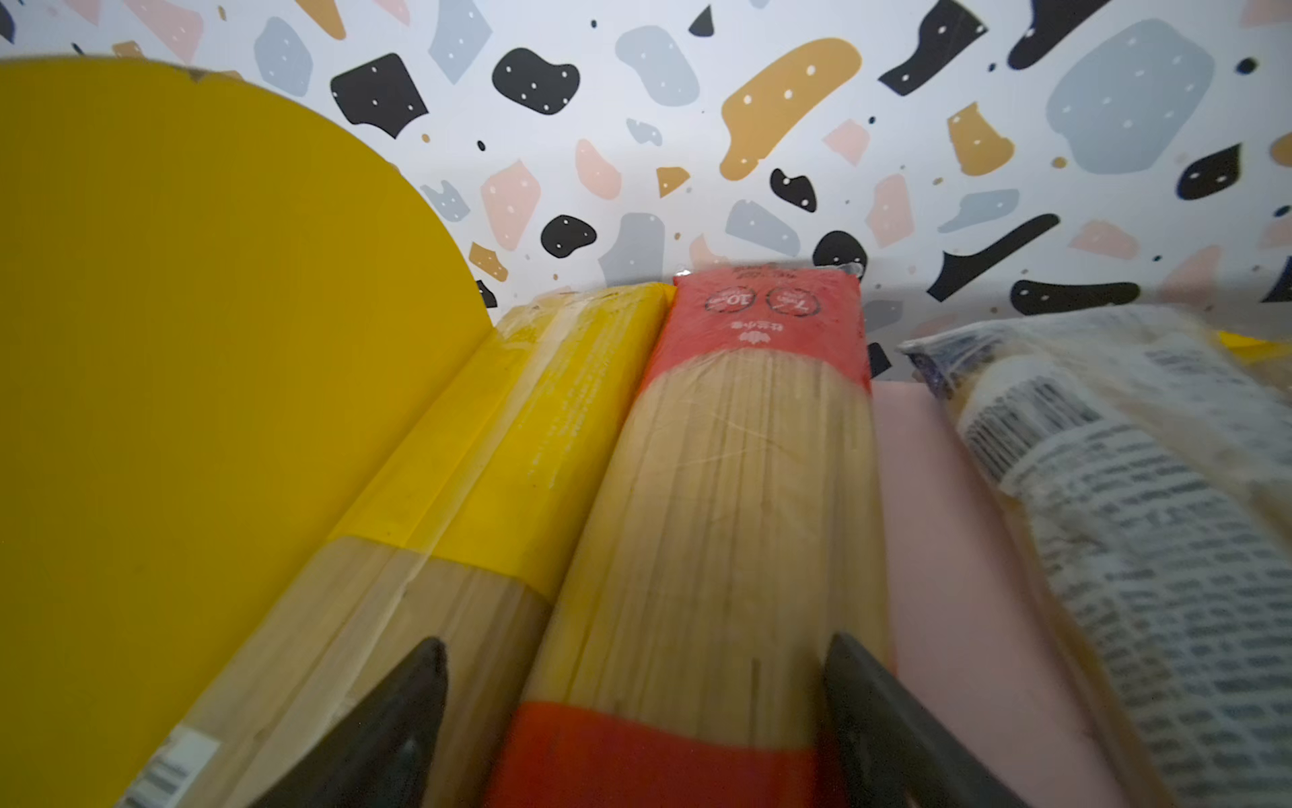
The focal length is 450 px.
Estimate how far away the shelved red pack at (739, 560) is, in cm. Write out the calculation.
Physical span ≈ 7.7 cm
Opposite edges: (592, 508), (888, 613)
Span in the image = √((888 - 592)² + (613 - 508)²) = 314 px
Depth = focal length · physical span / span in the image = 450 · 7.7 / 314 = 11.0 cm
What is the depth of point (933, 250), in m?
0.259
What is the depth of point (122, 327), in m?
0.096
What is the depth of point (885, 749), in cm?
7.4
